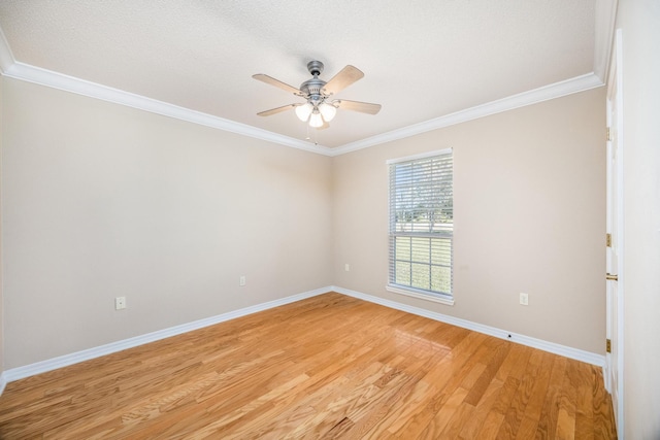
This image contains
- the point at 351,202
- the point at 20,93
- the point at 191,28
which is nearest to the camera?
the point at 191,28

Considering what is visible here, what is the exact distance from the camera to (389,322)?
3.22 meters

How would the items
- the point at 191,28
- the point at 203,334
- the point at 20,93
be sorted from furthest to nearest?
the point at 203,334, the point at 20,93, the point at 191,28

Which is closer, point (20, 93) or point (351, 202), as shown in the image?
point (20, 93)

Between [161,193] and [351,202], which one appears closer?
[161,193]

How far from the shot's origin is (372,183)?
13.2 feet

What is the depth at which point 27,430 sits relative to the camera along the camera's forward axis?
1.58 meters

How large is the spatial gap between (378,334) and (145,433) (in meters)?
2.13

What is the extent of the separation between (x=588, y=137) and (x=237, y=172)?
3.74 meters

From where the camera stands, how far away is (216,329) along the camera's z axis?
9.97 feet

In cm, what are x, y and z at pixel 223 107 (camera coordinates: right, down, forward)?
(-121, -127, 289)

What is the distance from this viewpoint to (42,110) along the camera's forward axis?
2201 millimetres

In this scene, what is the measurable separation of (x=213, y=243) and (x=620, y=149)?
3577 millimetres

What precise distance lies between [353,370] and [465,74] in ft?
9.05

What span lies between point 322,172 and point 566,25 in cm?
332

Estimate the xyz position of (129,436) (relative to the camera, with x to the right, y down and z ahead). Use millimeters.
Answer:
(-1214, 1311, 1542)

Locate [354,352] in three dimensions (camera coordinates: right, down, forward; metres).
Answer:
(0.24, 1.30, 2.49)

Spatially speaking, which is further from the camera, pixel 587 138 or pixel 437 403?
pixel 587 138

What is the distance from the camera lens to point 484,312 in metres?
2.88

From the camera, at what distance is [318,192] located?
4.42 meters

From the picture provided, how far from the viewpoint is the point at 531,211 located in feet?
8.41

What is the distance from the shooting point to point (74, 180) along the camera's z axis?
2.33 metres

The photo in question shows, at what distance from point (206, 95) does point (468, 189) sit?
10.0ft
